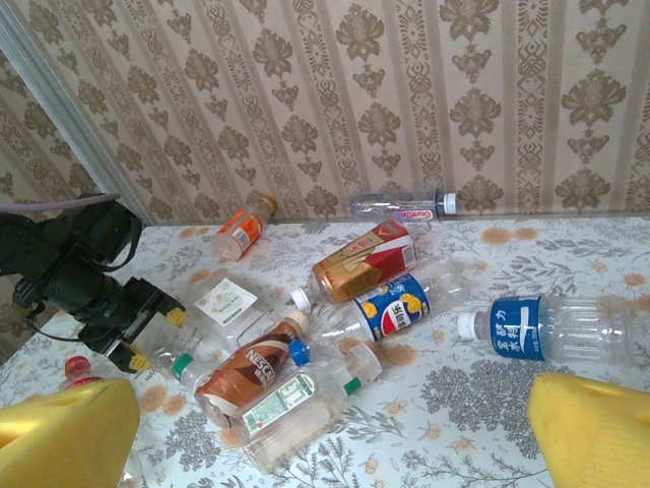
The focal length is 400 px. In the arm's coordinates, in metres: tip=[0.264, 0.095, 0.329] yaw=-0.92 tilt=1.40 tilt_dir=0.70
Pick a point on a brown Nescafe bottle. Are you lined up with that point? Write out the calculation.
Brown Nescafe bottle: pixel (249, 371)
Spot straight below the gripper: below the image
Error right in the image ≈ -0.164 m
Error up in the image ≈ 0.227 m
Image right, in the arm's axes = (cos(yaw), sin(yaw)) = (cos(-0.92), sin(-0.92)) = (0.606, -0.796)
Image up, in the arm's axes = (-sin(yaw), cos(yaw)) = (0.796, 0.606)
Move = error right × image right + error up × image up = -0.164 × (0.606, -0.796) + 0.227 × (0.796, 0.606) = (0.081, 0.268) m
Target = tip + move = (0.264, 0.095) + (0.081, 0.268) = (0.345, 0.363) m
Length of the move = √(0.081² + 0.268²) = 0.280 m
Lined up (within 0.02 m)? 0.280 ≥ 0.02, so no
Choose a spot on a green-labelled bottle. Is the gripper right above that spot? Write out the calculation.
Green-labelled bottle: pixel (279, 405)
Spot straight below the gripper: below the image
Error right in the image ≈ -0.122 m
Error up in the image ≈ 0.175 m
Image right, in the arm's axes = (cos(yaw), sin(yaw)) = (cos(-0.92), sin(-0.92)) = (0.606, -0.796)
Image up, in the arm's axes = (-sin(yaw), cos(yaw)) = (0.796, 0.606)
Move = error right × image right + error up × image up = -0.122 × (0.606, -0.796) + 0.175 × (0.796, 0.606) = (0.065, 0.203) m
Target = tip + move = (0.264, 0.095) + (0.065, 0.203) = (0.329, 0.298) m
Length of the move = √(0.065² + 0.203²) = 0.213 m
Lined up (within 0.02 m)? 0.213 ≥ 0.02, so no
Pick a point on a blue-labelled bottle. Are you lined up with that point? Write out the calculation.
Blue-labelled bottle: pixel (523, 327)
Spot straight below the gripper: below the image
Error right in the image ≈ 0.129 m
Error up in the image ≈ 0.214 m
Image right, in the arm's axes = (cos(yaw), sin(yaw)) = (cos(-0.92), sin(-0.92)) = (0.606, -0.796)
Image up, in the arm's axes = (-sin(yaw), cos(yaw)) = (0.796, 0.606)
Move = error right × image right + error up × image up = 0.129 × (0.606, -0.796) + 0.214 × (0.796, 0.606) = (0.249, 0.027) m
Target = tip + move = (0.264, 0.095) + (0.249, 0.027) = (0.513, 0.122) m
Length of the move = √(0.249² + 0.027²) = 0.250 m
Lined up (within 0.02 m)? 0.250 ≥ 0.02, so no
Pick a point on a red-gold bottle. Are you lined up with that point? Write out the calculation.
Red-gold bottle: pixel (366, 262)
Spot straight below the gripper: below the image
Error right in the image ≈ -0.017 m
Error up in the image ≈ 0.365 m
Image right, in the arm's axes = (cos(yaw), sin(yaw)) = (cos(-0.92), sin(-0.92)) = (0.606, -0.796)
Image up, in the arm's axes = (-sin(yaw), cos(yaw)) = (0.796, 0.606)
Move = error right × image right + error up × image up = -0.017 × (0.606, -0.796) + 0.365 × (0.796, 0.606) = (0.280, 0.235) m
Target = tip + move = (0.264, 0.095) + (0.280, 0.235) = (0.544, 0.330) m
Length of the move = √(0.280² + 0.235²) = 0.366 m
Lined up (within 0.02 m)? 0.366 ≥ 0.02, so no
